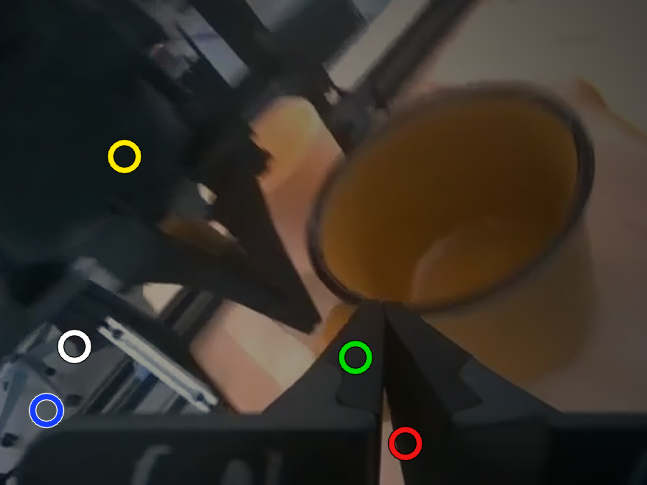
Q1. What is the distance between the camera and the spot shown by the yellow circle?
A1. Roughly 14.4 cm from the viewpoint.

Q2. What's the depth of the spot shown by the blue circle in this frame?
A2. 220.3 cm or so.

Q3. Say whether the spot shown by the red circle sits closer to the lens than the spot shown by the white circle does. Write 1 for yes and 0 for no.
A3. 1

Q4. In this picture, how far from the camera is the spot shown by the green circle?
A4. 7.1 cm.

